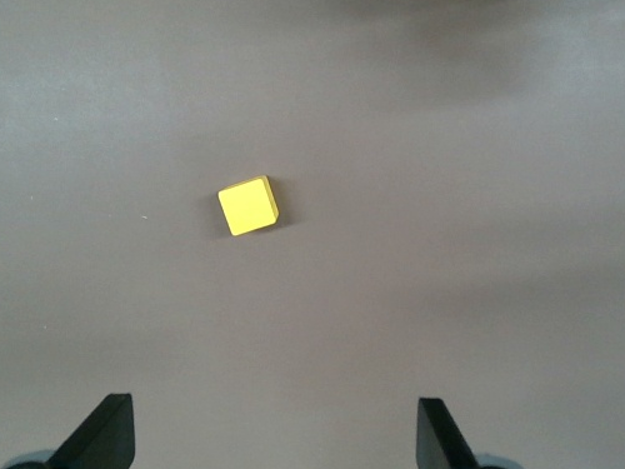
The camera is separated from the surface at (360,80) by 21 inches.
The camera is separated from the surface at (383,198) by 22 inches.
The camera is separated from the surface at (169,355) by 23 inches.
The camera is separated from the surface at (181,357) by 23 inches.
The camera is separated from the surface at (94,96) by 21 inches.
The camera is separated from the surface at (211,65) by 21 inches.
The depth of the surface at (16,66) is 21 inches.
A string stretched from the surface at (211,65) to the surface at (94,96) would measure 5 inches.
